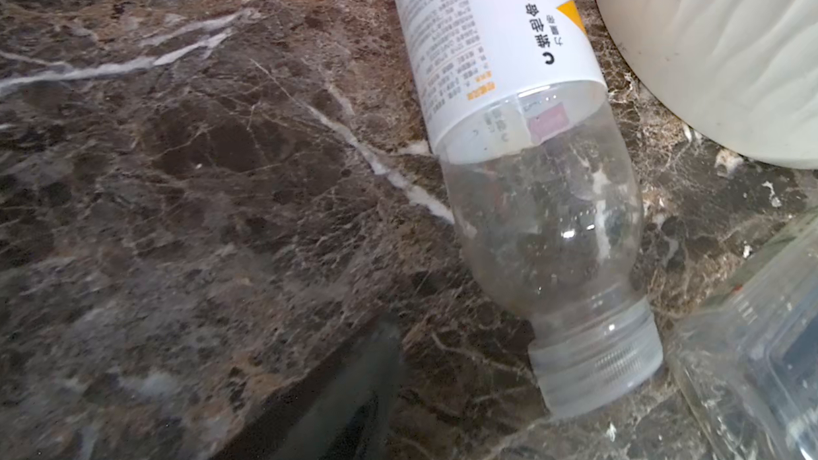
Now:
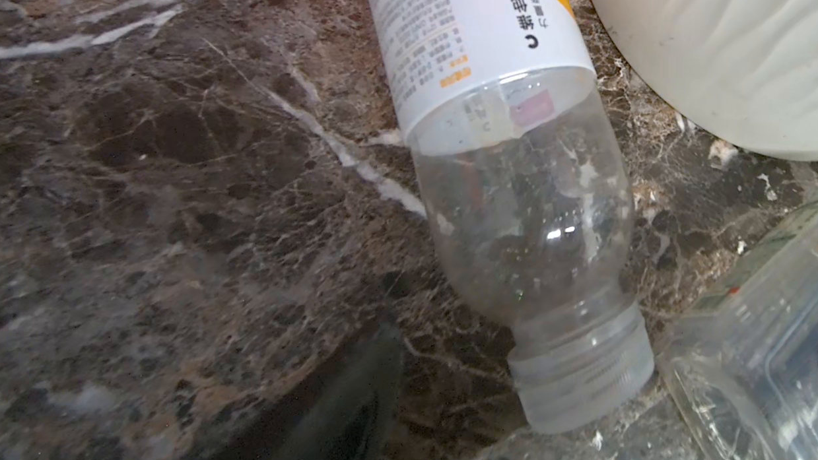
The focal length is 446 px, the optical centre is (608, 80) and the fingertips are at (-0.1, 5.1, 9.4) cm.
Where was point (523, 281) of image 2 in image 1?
[542, 277]
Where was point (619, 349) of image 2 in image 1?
[630, 338]
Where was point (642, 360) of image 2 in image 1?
[652, 350]
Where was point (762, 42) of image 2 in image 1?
[759, 57]
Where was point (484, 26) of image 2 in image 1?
[506, 44]
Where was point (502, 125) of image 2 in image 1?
[520, 136]
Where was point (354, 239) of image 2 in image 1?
[385, 241]
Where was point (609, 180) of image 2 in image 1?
[620, 187]
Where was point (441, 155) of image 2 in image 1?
[466, 163]
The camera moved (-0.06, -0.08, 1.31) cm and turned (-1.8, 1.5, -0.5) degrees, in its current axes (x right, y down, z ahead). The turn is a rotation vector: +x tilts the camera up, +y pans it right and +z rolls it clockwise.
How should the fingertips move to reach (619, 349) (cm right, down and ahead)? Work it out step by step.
Same point in image 1: (630, 338)
Lens distortion: small
Corrected for the turn = (630, 338) rotated by (1.8, -1.5, 0.5) degrees = (616, 320)
Shift in y = 320 − 349 = -29 px
Pixels from centre = 320 − 80 = 240 px
Depth = (focal length × move down − pixels from centre × move ahead) / shift = (446 × (-0.08) − 240 × 1.31) / (-29) = (-35.68 − 314.4) / (-29) = -350.08 / (-29) = 12.1 cm
Right of the camera ≈ 0.3 cm
Down from the camera ≈ 6.8 cm
From the fingertips = (right, down, depth) − fingertips = (0.3, 6.8, 12.1) − (-0.1, 5.1, 9.4) = (0.4, 1.7, 2.7) cm
Between the fingers? no
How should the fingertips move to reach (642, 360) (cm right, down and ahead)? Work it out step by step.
Same point in image 1: (652, 350)
Lens distortion: small
Corrected for the turn = (652, 350) rotated by (1.8, -1.5, 0.5) degrees = (637, 331)
Shift in y = 331 − 360 = -29 px
Pixels from centre = 331 − 80 = 251 px
Depth = (focal length × move down − pixels from centre × move ahead) / shift = (446 × (-0.08) − 251 × 1.31) / (-29) = (-35.68 − 328.81) / (-29) = -364.49 / (-29) = 12.6 cm
Right of the camera ≈ 1.0 cm
Down from the camera ≈ 7.4 cm
From the fingertips = (right, down, depth) − fingertips = (1.0, 7.4, 12.6) − (-0.1, 5.1, 9.4) = (1.1, 2.3, 3.2) cm
Between the fingers? no
